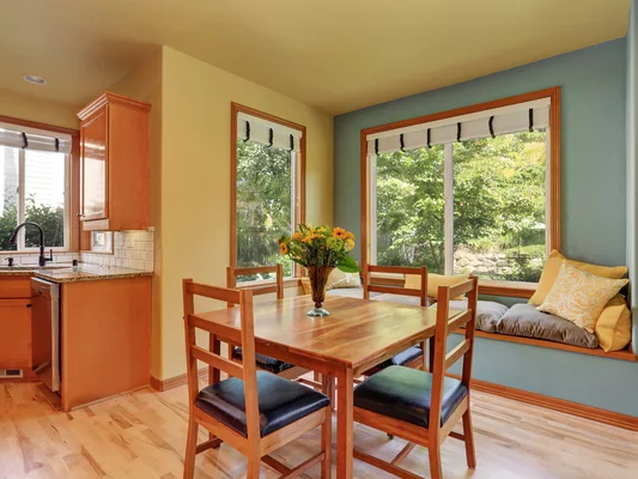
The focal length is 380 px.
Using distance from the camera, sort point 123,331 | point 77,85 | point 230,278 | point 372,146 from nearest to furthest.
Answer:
1. point 230,278
2. point 123,331
3. point 77,85
4. point 372,146

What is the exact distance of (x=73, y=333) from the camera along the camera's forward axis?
2516 millimetres

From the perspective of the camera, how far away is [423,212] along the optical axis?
3.92m

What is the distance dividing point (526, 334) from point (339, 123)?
119 inches

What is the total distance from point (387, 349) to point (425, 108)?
3.08 metres

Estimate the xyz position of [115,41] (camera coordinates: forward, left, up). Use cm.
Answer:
(272, 150, 146)

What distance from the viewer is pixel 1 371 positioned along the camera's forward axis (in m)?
2.99

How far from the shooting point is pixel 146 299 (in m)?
2.92

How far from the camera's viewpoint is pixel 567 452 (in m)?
2.06

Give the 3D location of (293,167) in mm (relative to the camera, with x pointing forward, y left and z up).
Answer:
(4158, 282, 804)

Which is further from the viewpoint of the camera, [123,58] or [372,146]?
[372,146]

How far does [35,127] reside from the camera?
3.68 metres

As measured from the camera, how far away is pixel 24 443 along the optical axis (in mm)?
2062

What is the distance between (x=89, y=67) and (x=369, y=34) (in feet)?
7.66

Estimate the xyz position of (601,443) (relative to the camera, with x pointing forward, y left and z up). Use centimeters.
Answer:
(215, -159, -115)

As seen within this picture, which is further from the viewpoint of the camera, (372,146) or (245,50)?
(372,146)

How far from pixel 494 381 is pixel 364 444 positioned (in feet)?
4.17

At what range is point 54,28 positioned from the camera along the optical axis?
2.53 meters

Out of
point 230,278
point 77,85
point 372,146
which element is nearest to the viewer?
point 230,278

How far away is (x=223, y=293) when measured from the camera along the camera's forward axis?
139 cm

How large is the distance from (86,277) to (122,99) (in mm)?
1351

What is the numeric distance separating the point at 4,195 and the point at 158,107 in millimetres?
2040

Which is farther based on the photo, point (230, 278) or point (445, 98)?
point (445, 98)
